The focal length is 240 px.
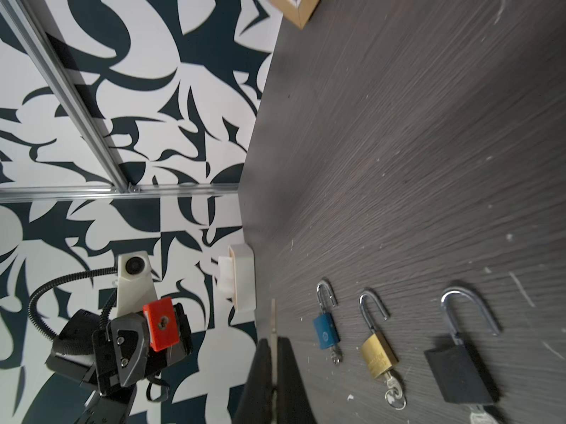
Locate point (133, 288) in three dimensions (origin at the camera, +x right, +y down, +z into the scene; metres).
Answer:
(-0.190, 0.091, 0.294)

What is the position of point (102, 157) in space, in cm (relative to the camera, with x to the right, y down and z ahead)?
(-51.2, -14.5, 65.7)

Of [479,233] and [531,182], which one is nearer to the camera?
[531,182]

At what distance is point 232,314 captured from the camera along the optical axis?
0.81 metres

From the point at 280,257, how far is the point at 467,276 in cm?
35.9

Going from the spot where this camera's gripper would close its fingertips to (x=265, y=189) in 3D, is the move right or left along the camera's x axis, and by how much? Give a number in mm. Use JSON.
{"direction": "left", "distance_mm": 38}

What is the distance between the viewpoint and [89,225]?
30.49 inches

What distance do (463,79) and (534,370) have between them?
0.15m

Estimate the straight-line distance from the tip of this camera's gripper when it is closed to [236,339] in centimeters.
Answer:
78.8

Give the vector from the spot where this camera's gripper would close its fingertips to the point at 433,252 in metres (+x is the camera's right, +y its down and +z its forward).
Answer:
(0.110, -0.025, 0.077)

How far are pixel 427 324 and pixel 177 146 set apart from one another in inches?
28.94

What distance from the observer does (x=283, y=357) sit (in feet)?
0.26

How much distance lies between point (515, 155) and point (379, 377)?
0.669 ft

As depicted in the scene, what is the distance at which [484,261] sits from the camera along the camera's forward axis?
14.2cm

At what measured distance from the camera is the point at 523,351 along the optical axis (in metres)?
0.13

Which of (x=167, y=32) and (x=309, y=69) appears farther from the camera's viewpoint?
(x=167, y=32)

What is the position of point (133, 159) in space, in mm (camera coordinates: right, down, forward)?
(-470, -153, 732)

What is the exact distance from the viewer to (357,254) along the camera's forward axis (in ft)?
0.82

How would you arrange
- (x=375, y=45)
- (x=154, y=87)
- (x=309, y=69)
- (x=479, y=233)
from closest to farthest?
(x=479, y=233), (x=375, y=45), (x=309, y=69), (x=154, y=87)

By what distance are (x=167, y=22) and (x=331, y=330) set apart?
0.55 m

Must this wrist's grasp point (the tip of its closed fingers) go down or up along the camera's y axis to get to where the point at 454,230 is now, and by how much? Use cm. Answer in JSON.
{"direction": "up", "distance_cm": 4.0}

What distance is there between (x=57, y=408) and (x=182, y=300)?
14.77 inches

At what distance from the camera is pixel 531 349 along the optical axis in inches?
4.89

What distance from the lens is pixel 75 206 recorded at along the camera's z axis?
0.78 metres

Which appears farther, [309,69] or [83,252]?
[83,252]

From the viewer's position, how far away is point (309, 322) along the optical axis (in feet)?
1.21

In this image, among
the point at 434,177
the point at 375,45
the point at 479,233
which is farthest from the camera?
the point at 375,45
